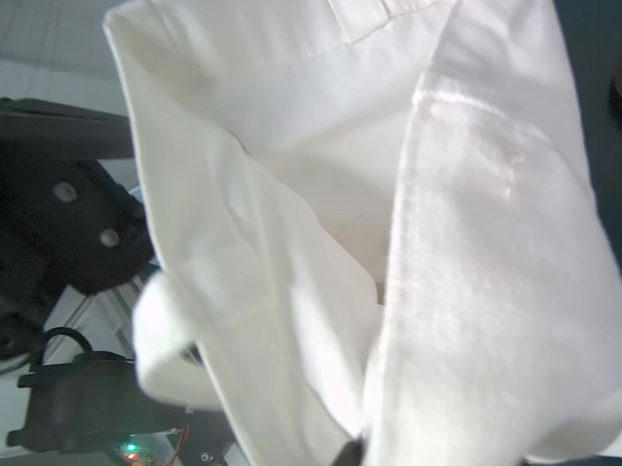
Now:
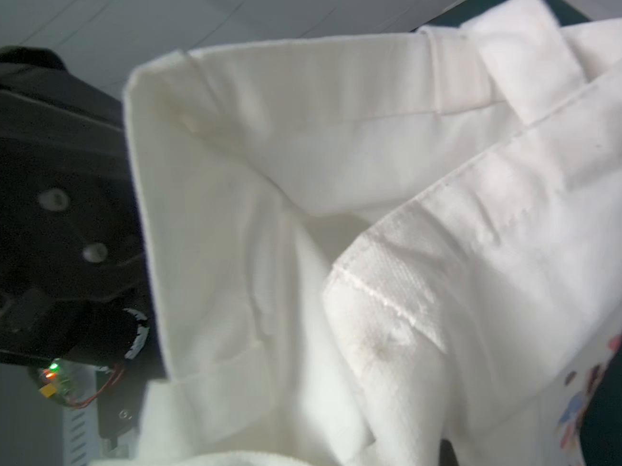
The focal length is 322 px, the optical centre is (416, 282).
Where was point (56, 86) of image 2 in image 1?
moved
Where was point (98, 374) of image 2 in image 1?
[170, 437]
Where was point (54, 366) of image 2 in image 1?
[131, 447]
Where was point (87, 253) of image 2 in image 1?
moved
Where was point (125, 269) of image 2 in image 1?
moved
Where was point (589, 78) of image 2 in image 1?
out of view
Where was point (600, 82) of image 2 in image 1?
out of view
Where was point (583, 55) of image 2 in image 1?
out of view
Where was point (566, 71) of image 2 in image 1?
out of view
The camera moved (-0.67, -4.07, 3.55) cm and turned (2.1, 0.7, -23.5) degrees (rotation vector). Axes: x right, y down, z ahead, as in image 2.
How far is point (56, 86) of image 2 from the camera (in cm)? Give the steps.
Same point in image 1: it moved, so can't triangulate
Depth by eye: about 8.5 cm
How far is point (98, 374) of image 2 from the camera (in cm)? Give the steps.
Same point in image 1: (170, 437)
Lens distortion: small, but non-square pixels can throw off triangulation
Depth by eye: about 37.6 cm
